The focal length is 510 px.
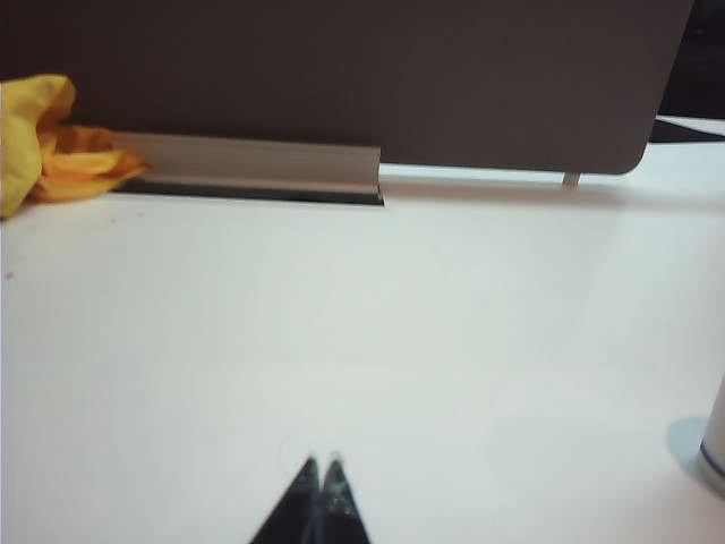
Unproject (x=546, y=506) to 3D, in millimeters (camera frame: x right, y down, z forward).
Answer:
(95, 127, 281)

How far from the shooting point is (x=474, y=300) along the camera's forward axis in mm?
476

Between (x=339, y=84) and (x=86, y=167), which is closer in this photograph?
(x=86, y=167)

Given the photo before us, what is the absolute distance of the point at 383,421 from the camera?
329 millimetres

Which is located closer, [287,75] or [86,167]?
[86,167]

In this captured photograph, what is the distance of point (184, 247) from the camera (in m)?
0.529

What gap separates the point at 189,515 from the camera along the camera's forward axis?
0.260 m

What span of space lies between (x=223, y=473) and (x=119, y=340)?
0.157 metres

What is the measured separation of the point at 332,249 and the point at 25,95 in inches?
15.23

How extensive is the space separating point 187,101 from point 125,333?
1.426 ft

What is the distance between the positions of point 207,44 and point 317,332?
18.63 inches

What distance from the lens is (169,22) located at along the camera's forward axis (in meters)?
0.664

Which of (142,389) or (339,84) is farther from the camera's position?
(339,84)

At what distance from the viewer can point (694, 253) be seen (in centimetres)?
61.6

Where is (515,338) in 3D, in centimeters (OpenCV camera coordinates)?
(11.8, 5.3, 42.4)

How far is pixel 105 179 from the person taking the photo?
2.134 feet

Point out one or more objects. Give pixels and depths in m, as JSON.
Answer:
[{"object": "yellow cloth", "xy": [44, 137], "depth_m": 0.629}]

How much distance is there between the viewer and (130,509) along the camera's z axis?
0.855ft
